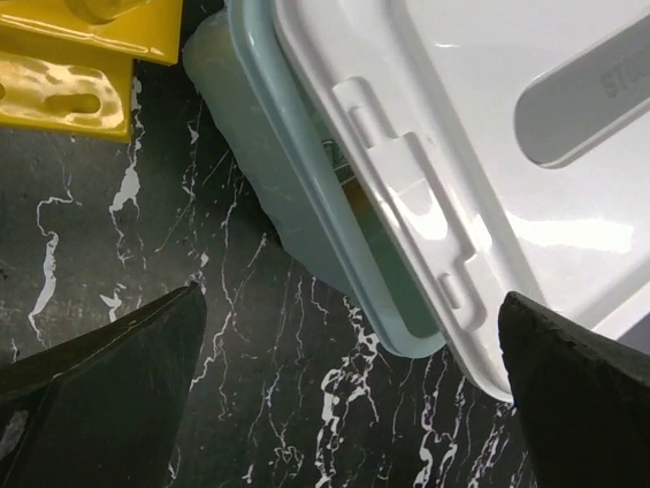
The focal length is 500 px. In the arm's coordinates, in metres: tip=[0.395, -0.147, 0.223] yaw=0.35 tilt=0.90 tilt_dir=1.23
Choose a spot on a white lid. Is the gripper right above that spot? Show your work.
White lid: pixel (556, 92)
Spot straight below the gripper: (141, 206)
Error right in the picture: about 0.107 m
Error up in the picture: about 0.063 m
Picture right, in the arm's axes = (cos(yaw), sin(yaw)) = (cos(0.35), sin(0.35)) = (0.939, 0.343)
Picture up, in the arm's axes = (-sin(yaw), cos(yaw)) = (-0.343, 0.939)
Move = error right * picture right + error up * picture up = 0.107 * (0.939, 0.343) + 0.063 * (-0.343, 0.939) = (0.079, 0.096) m
Goal = tip + move = (0.395, -0.147) + (0.079, 0.096) = (0.474, -0.051) m
Distance to move = sqrt(0.079^2 + 0.096^2) = 0.124 m
Lined up (within 0.02 m)? 0.124 >= 0.02, so no
